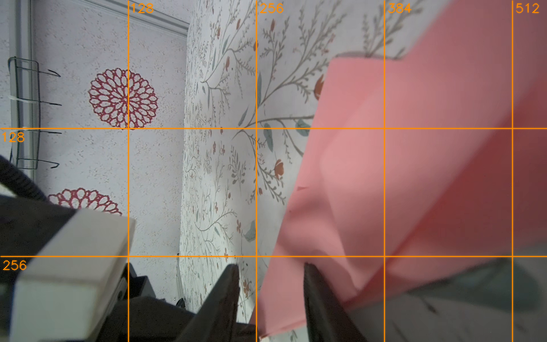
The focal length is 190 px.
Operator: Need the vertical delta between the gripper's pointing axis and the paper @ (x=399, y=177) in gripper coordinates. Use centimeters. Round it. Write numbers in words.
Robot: Up six centimetres
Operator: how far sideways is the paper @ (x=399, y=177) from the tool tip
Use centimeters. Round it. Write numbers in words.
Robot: Right four centimetres
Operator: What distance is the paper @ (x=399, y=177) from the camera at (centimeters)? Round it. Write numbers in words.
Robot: Six centimetres
